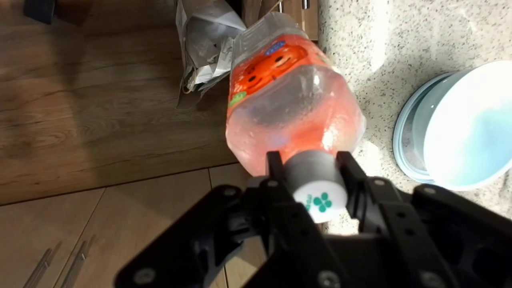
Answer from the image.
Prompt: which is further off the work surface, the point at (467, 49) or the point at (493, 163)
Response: point at (493, 163)

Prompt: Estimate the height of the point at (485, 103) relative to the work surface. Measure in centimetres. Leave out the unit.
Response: 4.0

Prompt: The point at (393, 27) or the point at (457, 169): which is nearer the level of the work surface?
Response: point at (393, 27)

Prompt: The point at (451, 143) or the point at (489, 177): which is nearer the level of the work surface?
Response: point at (451, 143)

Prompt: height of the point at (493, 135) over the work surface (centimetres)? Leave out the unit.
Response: 4.8

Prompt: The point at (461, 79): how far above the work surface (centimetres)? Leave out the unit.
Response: 7.9

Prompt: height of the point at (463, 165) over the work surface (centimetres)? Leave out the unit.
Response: 5.5

